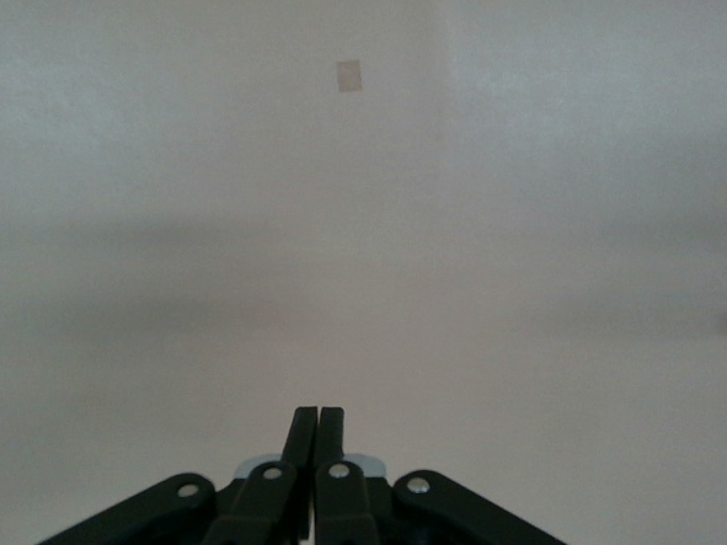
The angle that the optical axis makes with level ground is 75 degrees.
